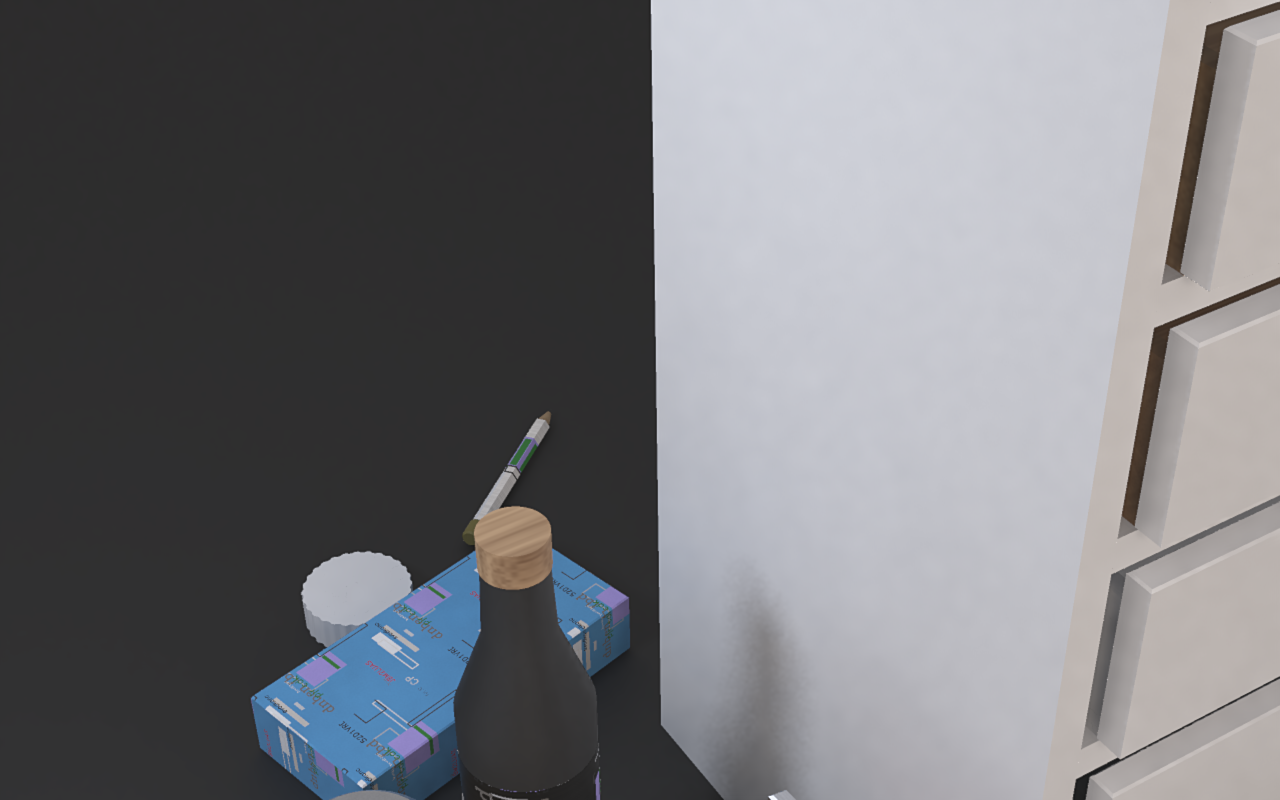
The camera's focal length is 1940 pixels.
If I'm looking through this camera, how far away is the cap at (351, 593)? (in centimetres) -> 104.2 centimeters
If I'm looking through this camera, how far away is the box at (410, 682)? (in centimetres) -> 96.2 centimeters
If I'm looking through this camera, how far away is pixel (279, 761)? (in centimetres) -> 96.8 centimeters
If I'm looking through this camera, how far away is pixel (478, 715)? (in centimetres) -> 79.0 centimeters
